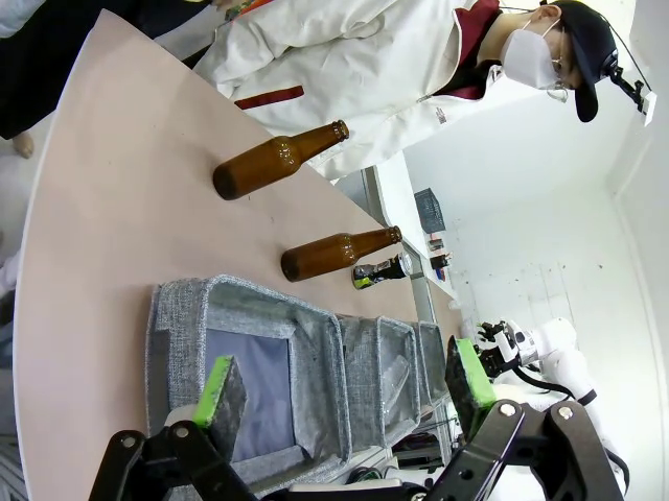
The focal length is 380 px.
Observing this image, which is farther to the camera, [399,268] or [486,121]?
[486,121]

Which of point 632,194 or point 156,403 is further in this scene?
point 632,194

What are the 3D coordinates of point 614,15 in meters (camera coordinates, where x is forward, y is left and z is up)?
(1.525, -1.745, 1.512)

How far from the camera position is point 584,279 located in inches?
118.87

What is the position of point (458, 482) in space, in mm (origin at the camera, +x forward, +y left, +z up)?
(69, -27, -49)

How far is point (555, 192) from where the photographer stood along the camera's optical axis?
334.8 centimetres

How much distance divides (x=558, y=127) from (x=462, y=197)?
120.8 centimetres

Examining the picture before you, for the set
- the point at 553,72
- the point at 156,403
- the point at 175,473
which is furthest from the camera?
the point at 553,72

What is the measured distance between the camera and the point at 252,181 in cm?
47.6

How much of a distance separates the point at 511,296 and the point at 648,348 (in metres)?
1.490

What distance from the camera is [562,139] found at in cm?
261.5

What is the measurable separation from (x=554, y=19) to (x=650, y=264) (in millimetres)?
3166

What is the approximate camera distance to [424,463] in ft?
7.312

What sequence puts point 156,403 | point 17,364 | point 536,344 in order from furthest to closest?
point 536,344 > point 156,403 > point 17,364

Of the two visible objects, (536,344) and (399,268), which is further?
(536,344)

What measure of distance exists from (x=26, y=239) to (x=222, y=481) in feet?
0.955

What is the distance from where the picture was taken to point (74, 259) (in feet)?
0.926

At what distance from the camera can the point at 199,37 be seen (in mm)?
1748

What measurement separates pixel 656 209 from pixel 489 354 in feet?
9.078

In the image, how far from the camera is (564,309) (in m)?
3.058

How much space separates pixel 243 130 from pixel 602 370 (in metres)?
3.542

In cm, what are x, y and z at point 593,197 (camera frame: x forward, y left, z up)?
(313.4, -257.4, 58.7)

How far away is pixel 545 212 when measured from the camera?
3.379 meters
